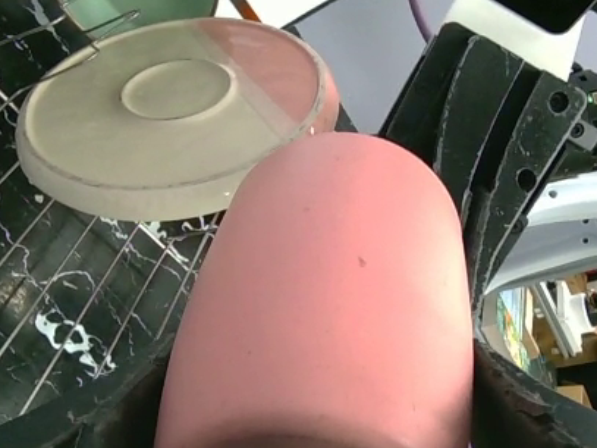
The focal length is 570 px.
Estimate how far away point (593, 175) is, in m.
0.392
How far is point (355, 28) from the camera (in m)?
0.826
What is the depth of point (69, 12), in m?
0.419
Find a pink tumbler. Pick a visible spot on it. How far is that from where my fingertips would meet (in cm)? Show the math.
Where the fingertips would meet: pixel (329, 347), depth: about 14.9 cm
Pink tumbler: pixel (316, 414), depth: about 9.0 cm
Forward = object depth - fingertip depth = 9.0 - 14.9 = -5.9 cm
Right of the fingertips: about -0.1 cm
Down from the fingertips: about 0.3 cm
Total distance = sqrt(forward^2 + right^2 + down^2) = sqrt((-5.9)^2 + (-0.1)^2 + 0.3^2) = 5.9 cm
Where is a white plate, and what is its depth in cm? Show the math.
Location: (147, 131)
Edge pixels: (20, 155), (333, 85)
Span in the image = sqrt((333 - 20)^2 + (155 - 85)^2) = 321 px
True span: about 19.1 cm
Distance from the camera = focal length * true span / span in the image = 570 * 19.1 / 321 = 33.9 cm
